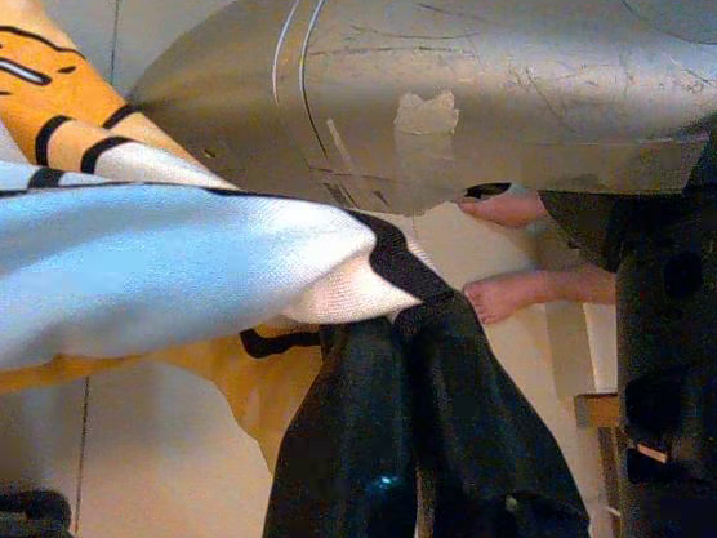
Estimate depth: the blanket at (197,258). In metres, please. About 0.069 metres
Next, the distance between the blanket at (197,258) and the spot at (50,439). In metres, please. About 0.598 metres
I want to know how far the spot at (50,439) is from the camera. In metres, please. About 0.549 metres
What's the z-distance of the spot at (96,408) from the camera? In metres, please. About 0.580 metres
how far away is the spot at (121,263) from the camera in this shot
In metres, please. About 0.068 metres
